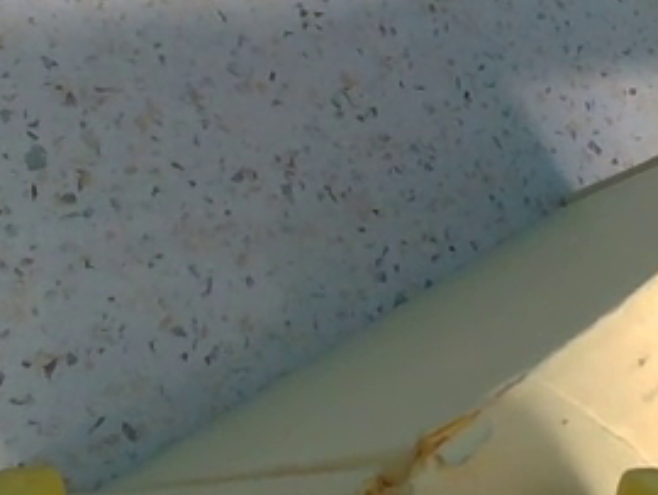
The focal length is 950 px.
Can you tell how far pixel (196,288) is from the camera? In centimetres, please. 19.2 cm
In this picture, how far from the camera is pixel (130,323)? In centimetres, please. 18.3 cm
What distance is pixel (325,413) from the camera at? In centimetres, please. 13.0 cm
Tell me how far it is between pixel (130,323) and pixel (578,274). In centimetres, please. 8.7 cm
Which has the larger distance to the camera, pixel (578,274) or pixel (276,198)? Pixel (276,198)
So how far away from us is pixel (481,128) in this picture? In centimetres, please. 24.3 cm
